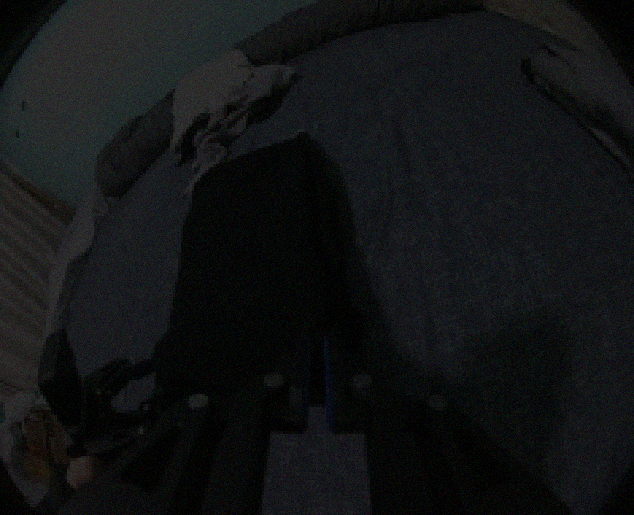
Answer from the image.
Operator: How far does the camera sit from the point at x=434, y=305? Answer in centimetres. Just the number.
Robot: 15.5
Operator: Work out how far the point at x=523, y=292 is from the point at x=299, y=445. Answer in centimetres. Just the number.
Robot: 19.4
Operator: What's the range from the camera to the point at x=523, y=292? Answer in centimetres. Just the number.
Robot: 12.1
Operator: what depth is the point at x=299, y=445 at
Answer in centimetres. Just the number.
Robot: 15.0
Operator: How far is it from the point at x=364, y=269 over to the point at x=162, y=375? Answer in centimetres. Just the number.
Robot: 21.2
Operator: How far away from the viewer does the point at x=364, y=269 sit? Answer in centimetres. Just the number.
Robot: 20.1
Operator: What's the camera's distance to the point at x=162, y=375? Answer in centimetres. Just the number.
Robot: 18.3
